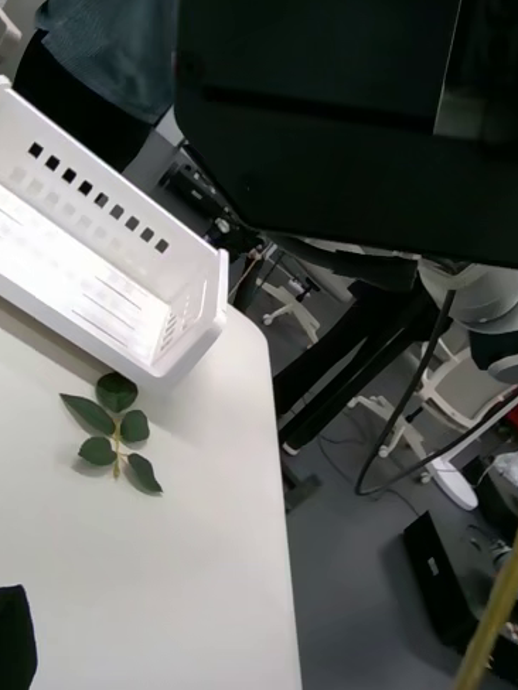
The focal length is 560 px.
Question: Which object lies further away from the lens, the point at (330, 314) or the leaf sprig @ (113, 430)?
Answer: the point at (330, 314)

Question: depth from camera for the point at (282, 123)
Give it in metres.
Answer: 0.087 metres

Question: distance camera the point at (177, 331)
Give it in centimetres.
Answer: 68.1 centimetres

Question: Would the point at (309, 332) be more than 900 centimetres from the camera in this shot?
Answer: no

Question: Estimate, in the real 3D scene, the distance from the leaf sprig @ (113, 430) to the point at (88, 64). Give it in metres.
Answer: 1.038 metres

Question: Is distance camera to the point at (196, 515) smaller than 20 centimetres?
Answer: no

